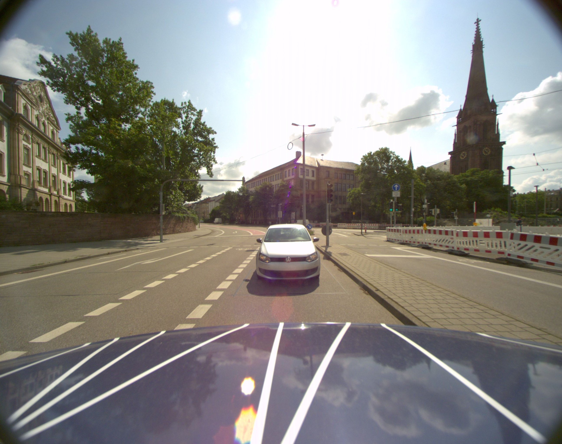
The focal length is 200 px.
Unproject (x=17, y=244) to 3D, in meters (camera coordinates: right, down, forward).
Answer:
(-16.73, 1.25, 12.49)

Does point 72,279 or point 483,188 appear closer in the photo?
point 72,279

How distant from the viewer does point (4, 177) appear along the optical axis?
79.6 ft

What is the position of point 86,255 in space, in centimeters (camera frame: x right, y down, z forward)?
(-1001, 161, 1011)

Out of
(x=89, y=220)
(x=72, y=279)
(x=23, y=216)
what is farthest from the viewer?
(x=89, y=220)

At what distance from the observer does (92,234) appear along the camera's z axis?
1579 cm

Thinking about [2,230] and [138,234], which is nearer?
[2,230]

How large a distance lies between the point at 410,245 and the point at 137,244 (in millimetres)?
19486

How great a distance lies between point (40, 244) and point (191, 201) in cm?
2857

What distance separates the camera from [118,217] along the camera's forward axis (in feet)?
57.6

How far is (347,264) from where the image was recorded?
6697 millimetres

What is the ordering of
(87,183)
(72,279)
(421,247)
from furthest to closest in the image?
(87,183) > (421,247) > (72,279)

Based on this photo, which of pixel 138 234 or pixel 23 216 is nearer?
pixel 23 216

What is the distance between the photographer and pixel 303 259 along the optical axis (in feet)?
15.4

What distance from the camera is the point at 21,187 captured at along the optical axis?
1030 inches

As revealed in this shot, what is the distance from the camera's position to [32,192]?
2859 cm

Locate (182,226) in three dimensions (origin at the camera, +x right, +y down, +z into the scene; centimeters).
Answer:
(-1340, 36, 2649)

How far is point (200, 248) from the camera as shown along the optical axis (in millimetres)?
12753

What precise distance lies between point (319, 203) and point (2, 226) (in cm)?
5440

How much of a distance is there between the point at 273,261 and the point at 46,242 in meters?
18.3

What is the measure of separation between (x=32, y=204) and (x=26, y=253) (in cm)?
2748

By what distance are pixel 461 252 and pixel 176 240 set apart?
2072 centimetres

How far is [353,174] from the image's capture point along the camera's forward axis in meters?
71.1
